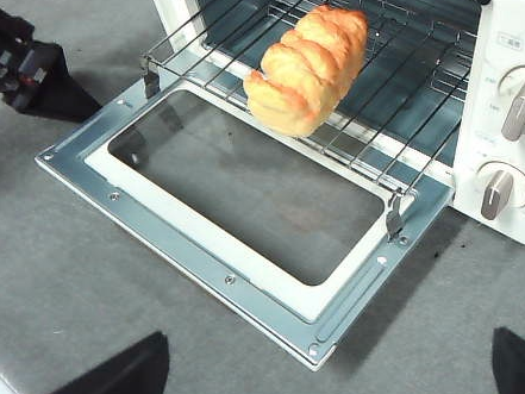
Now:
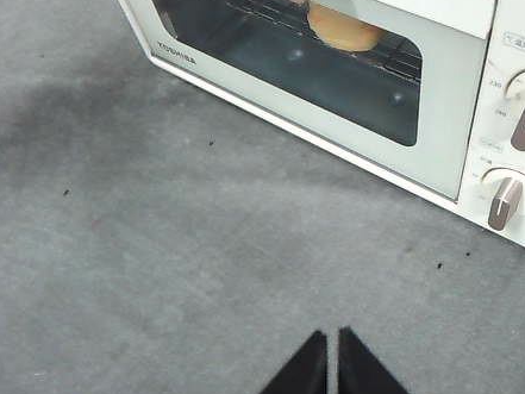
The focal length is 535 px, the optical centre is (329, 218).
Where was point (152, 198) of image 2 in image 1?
[173, 181]
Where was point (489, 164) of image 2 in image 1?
[484, 158]
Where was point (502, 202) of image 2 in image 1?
[494, 192]
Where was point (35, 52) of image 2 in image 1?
[72, 45]
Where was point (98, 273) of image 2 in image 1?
[119, 245]
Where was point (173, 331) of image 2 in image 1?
[185, 300]
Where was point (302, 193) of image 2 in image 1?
[312, 184]
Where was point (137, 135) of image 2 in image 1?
[162, 124]
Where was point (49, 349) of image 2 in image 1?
[70, 310]
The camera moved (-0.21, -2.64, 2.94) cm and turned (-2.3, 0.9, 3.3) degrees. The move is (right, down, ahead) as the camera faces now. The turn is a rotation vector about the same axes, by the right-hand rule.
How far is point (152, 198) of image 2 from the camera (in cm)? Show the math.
In image 1: (173, 181)
Lens distortion: small
With the camera's turn undone = (173, 181) rotated by (2.3, -0.9, -3.3) degrees = (161, 169)
Parallax in y = 169 - 198 = -29 px
Pixels from centre = 169 - 218 = -49 px
Depth = (focal length * move down - pixels from centre * move ahead) / parallax = (535 * (-2.64) - (-49) * 2.94) / (-29) = (-1412.4 - (-144.06)) / (-29) = -1268.34 / (-29) = 43.7 cm
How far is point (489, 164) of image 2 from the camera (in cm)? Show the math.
In image 1: (484, 158)
Lens distortion: small
With the camera's turn undone = (484, 158) rotated by (2.3, -0.9, -3.3) degrees = (471, 128)
Parallax in y = 128 - 164 = -36 px
Pixels from centre = 128 - 218 = -90 px
Depth = (focal length * move down - pixels from centre * move ahead) / parallax = (535 * (-2.64) - (-90) * 2.94) / (-36) = (-1412.4 - (-264.6)) / (-36) = -1147.8 / (-36) = 31.9 cm
